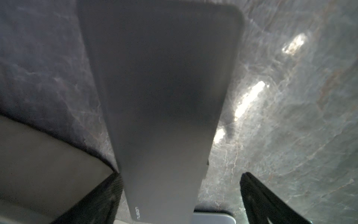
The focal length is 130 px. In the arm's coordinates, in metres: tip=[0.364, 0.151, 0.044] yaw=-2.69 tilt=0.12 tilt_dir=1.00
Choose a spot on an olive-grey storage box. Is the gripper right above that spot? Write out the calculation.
Olive-grey storage box: pixel (38, 155)
Where the gripper would land: (183, 150)
Gap right in the image ≈ -0.115 m
Gap up in the image ≈ 0.011 m (as if seen from straight overhead; perspective puts the point's pixel below the landing spot)
Image right, in the arm's axes = (cos(yaw), sin(yaw)) = (cos(-2.69), sin(-2.69)) = (-0.900, -0.436)
Image up, in the arm's axes = (-sin(yaw), cos(yaw)) = (0.436, -0.900)
Move = gap right · image right + gap up · image up = -0.115 · (-0.900, -0.436) + 0.011 · (0.436, -0.900) = (0.108, 0.040) m
New position = tip + move = (0.364, 0.151) + (0.108, 0.040) = (0.472, 0.191) m
Distance to move = √(0.108² + 0.040²) = 0.115 m
Lined up (within 0.02 m)? 0.115 ≥ 0.02, so no
